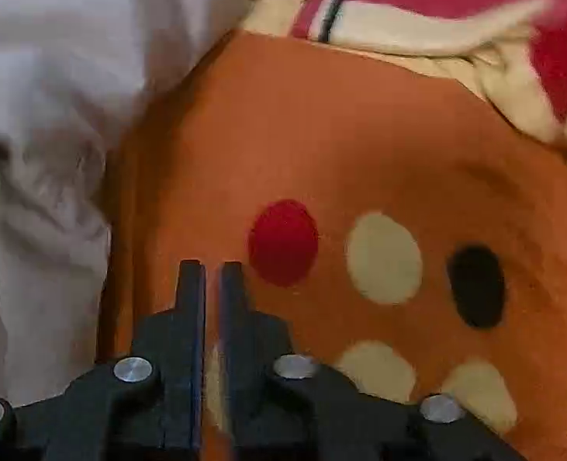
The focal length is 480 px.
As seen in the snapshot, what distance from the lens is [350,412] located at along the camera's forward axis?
0.074 meters

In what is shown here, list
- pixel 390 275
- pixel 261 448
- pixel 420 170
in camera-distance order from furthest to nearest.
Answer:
pixel 420 170, pixel 390 275, pixel 261 448

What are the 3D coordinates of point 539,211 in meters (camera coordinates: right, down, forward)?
(0.104, -0.003, 0.173)

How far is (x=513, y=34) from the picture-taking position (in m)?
0.200

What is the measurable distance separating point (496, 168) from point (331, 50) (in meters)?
0.098

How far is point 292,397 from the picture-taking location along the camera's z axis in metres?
0.078

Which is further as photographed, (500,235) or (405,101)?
(405,101)

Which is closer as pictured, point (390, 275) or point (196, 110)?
point (390, 275)

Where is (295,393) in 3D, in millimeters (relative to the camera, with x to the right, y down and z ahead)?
(3, 28, 78)

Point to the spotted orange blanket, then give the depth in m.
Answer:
(388, 162), 0.186 m

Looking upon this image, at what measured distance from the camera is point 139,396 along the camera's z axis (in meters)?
0.076

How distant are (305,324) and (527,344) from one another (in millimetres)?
79

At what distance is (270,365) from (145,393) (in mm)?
22

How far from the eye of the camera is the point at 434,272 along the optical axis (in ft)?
0.533

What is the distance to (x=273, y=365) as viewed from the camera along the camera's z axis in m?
0.084

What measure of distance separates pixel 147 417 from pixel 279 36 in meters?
0.203

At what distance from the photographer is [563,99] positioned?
0.582ft

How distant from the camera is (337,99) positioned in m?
0.204
